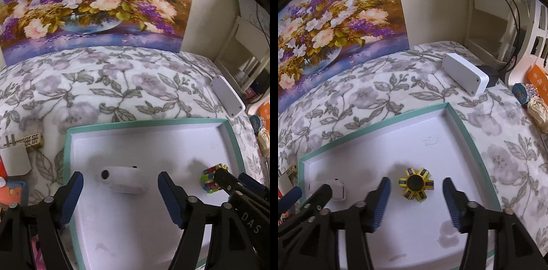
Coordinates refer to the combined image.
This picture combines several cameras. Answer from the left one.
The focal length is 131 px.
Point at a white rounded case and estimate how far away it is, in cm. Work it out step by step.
Position in the image: (123, 181)
Opposite edges: (100, 179), (147, 181)
Size in pixels = sqrt((147 - 100)^2 + (181 - 179)^2) = 47 px
Physical size: about 4.9 cm
Distance from the camera = focal length * physical size / size in pixels = 131 * 4.9 / 47 = 13.7 cm
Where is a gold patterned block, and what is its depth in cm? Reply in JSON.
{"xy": [32, 140], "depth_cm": 16.7}
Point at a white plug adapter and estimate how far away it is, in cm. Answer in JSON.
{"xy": [14, 160], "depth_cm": 13.4}
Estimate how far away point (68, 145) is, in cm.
15.6
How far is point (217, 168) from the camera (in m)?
0.143
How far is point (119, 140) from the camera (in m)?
0.189
